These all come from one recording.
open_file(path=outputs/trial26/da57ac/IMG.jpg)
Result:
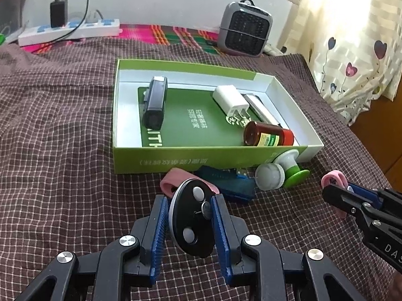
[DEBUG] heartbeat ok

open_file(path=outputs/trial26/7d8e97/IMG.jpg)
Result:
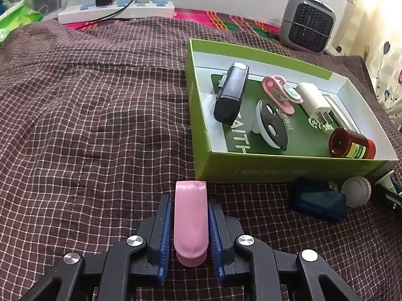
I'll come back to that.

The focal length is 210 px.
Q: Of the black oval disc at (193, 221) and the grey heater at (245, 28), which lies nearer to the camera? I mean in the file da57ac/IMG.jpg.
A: The black oval disc is closest.
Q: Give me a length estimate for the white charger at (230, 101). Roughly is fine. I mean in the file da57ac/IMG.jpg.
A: Maybe 51mm.
